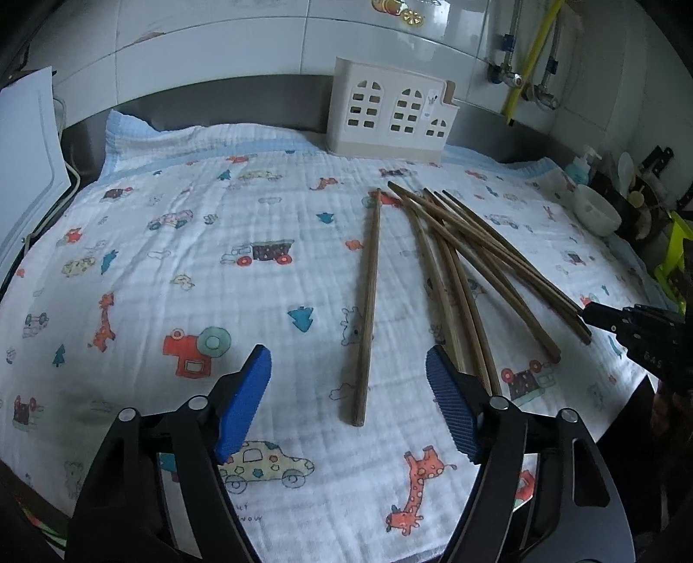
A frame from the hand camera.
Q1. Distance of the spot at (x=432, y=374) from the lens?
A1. Maybe 10.3 cm.

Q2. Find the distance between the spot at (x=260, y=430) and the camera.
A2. The spot at (x=260, y=430) sits about 11.1 cm away.

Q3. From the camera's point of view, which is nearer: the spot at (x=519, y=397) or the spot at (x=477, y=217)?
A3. Should be the spot at (x=519, y=397).

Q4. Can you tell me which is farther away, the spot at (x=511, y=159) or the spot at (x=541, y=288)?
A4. I'd go with the spot at (x=511, y=159).

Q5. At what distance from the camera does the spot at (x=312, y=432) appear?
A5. The depth is 11.5 cm.

